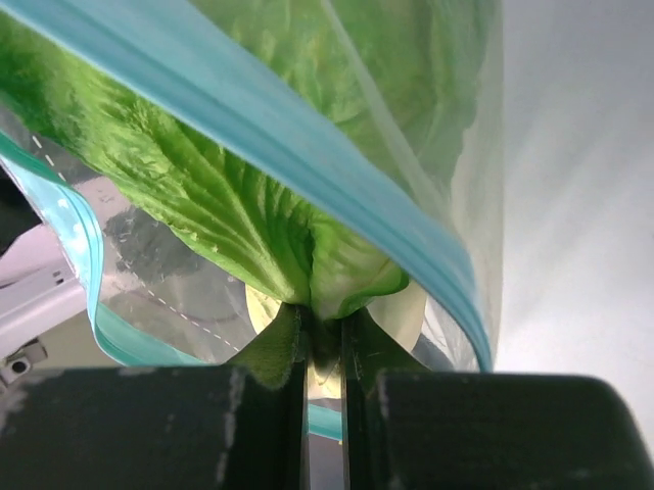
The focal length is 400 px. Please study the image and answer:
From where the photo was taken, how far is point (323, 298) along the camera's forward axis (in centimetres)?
11.8

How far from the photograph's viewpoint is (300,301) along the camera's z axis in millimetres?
125
